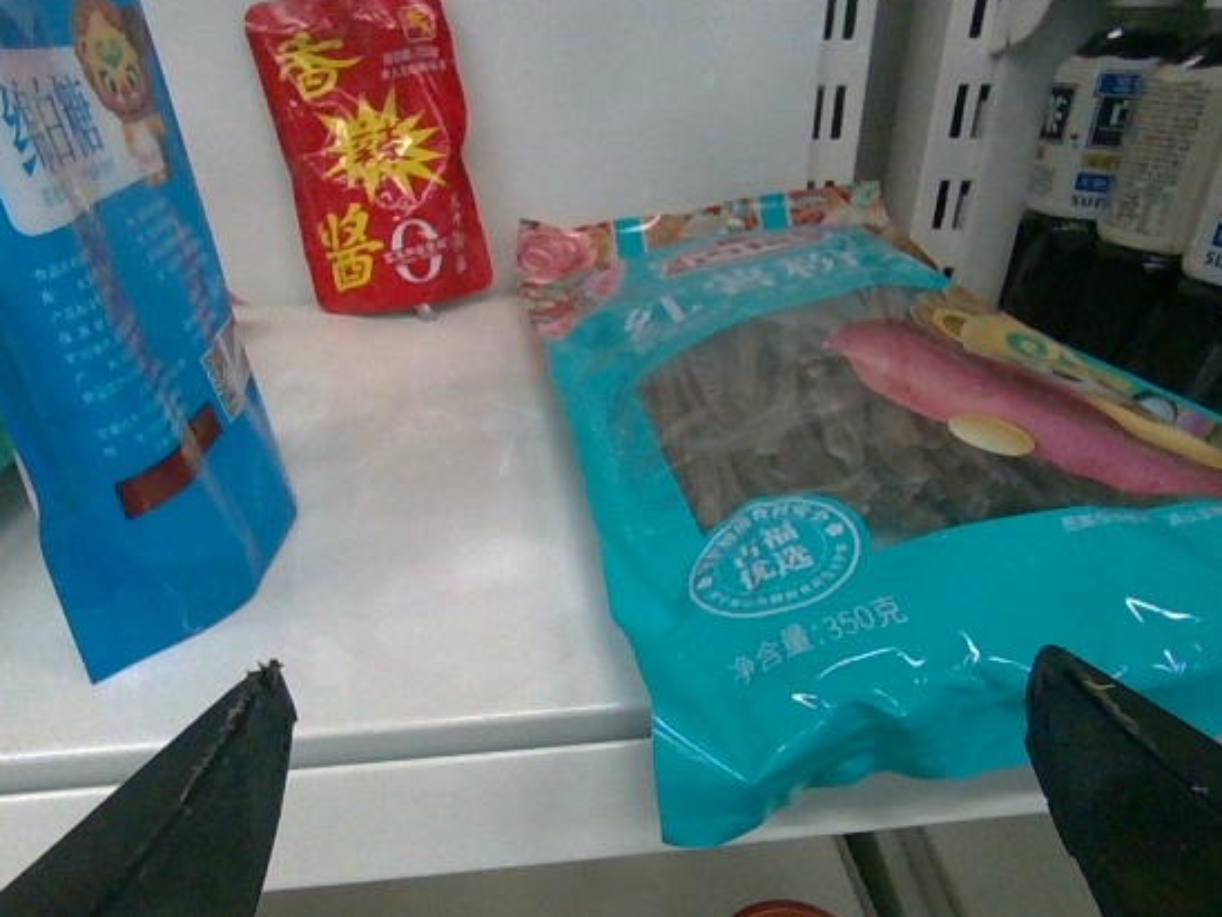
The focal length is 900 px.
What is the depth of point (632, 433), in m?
0.291
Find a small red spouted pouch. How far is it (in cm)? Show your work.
Location: (362, 88)
Edges: (283, 154), (464, 106)
Span in pixels = √((464 − 283)² + (154 − 106)²) = 187 px
Actual span ≈ 9.2 cm
Depth = focal length × actual span ÷ span in pixels = 900 × 9.2 ÷ 187 = 44.3 cm
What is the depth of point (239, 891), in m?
0.086
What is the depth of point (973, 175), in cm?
49.7
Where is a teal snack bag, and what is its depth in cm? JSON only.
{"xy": [868, 494], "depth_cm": 22.5}
